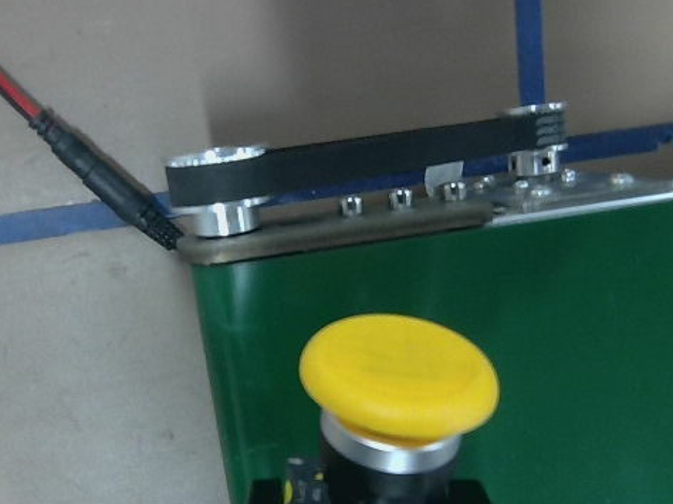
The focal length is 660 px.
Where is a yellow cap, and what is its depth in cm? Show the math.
Pixel: (403, 381)
Edge pixels: (303, 355), (496, 403)
Apparent span = sqrt((496 - 303)**2 + (403 - 355)**2) = 199 px
Physical span ~ 3.9 cm
Depth = focal length * physical span / apparent span = 660 * 3.9 / 199 = 12.9 cm
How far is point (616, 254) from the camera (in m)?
0.182
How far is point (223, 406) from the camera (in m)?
0.177
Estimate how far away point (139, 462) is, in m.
0.250
